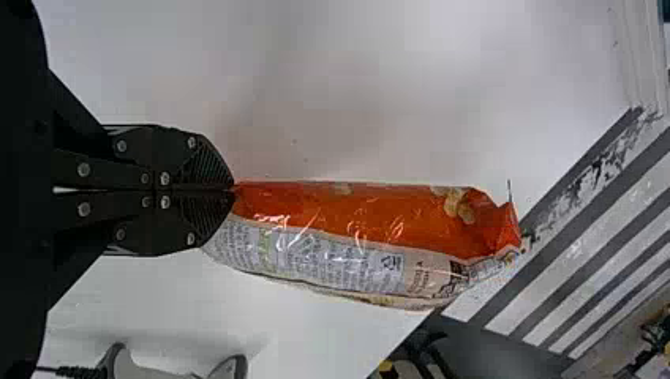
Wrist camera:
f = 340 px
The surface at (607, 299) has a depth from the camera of 389.1 centimeters.
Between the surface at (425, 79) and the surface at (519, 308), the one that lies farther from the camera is the surface at (519, 308).
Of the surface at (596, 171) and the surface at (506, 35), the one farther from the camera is the surface at (596, 171).
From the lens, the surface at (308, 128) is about 33.7 centimeters away.
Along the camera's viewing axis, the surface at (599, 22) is 37.7 centimeters out.
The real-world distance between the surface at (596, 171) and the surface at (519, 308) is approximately 135.3 centimeters.
